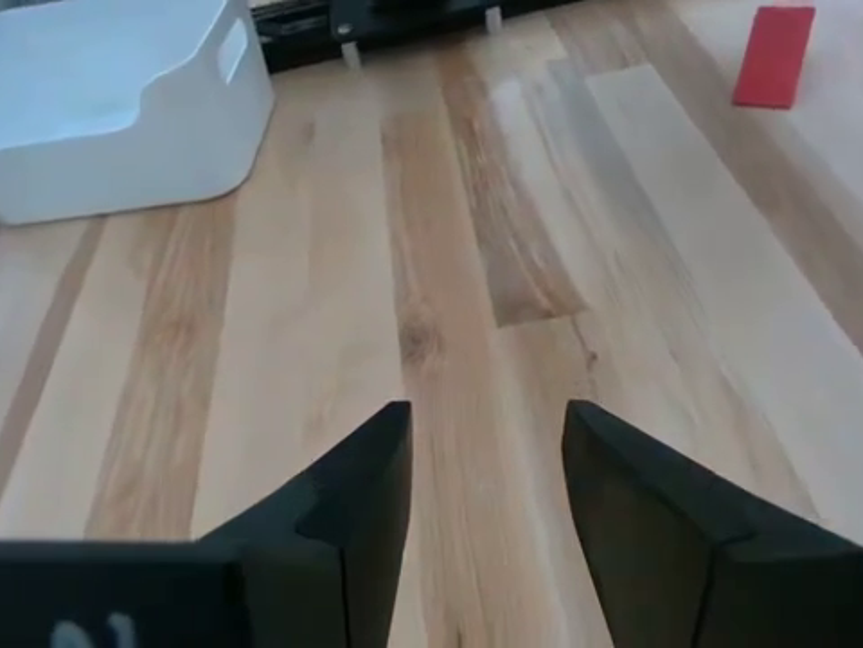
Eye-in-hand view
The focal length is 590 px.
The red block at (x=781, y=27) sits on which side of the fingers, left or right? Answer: Right, I think.
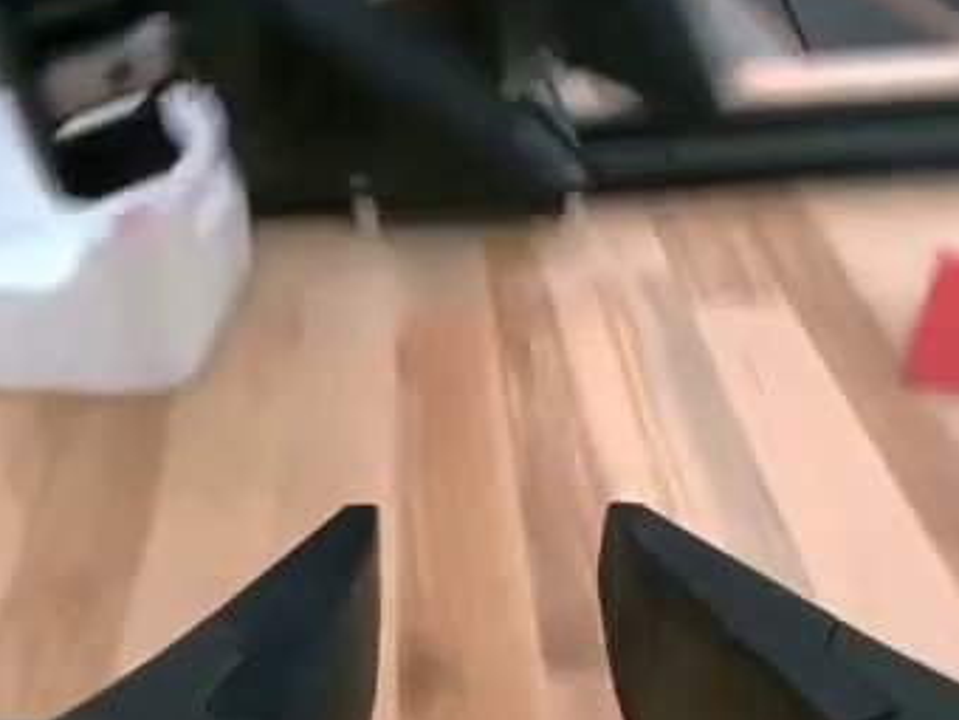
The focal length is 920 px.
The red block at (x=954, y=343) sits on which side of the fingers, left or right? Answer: Right, I think.
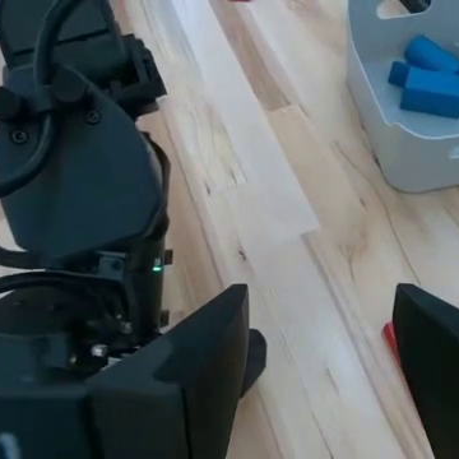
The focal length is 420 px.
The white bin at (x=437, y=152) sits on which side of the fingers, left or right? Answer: Right, I think.
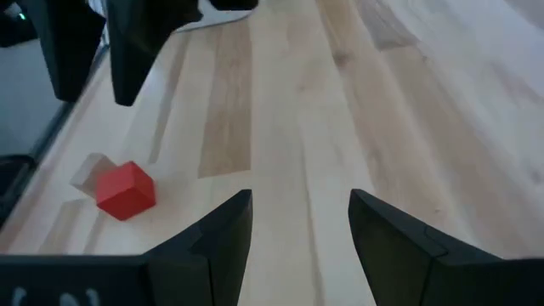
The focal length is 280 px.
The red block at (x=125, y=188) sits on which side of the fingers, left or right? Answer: Left, I think.
